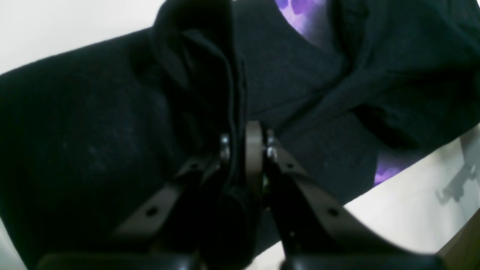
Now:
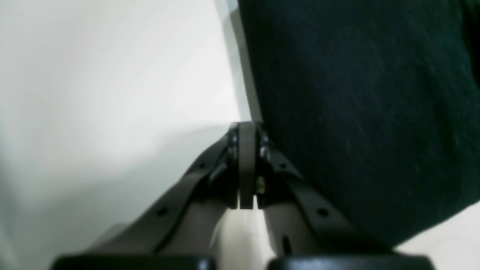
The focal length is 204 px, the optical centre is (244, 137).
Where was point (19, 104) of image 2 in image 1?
out of view
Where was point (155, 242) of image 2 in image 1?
on the gripper
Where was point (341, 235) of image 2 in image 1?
on the gripper
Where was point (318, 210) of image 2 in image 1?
on the gripper
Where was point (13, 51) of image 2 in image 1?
out of view
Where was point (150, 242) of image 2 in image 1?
on the gripper
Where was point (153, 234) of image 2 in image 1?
on the gripper
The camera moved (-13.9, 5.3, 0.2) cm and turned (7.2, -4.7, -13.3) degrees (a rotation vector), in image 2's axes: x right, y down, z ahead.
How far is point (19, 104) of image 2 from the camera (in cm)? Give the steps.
Match in image 1: out of view, so can't triangulate
Depth ≈ 12.4 cm
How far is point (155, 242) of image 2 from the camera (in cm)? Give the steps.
Match in image 1: it moves with the camera, so can't triangulate
Depth ≈ 5.2 cm
